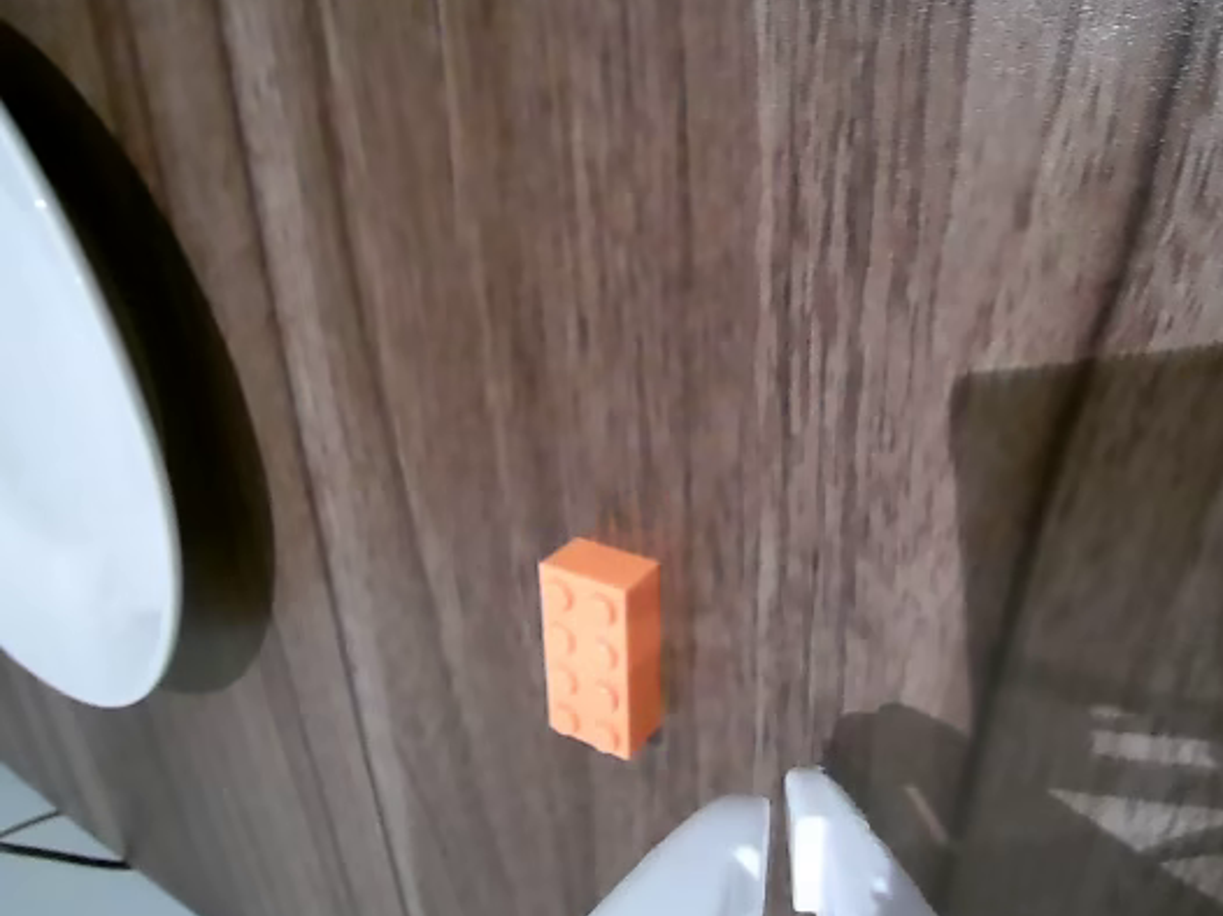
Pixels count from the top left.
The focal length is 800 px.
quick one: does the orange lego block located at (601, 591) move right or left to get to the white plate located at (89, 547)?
left
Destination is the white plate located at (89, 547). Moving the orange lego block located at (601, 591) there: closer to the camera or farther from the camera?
farther
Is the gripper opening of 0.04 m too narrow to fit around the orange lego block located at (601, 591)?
no
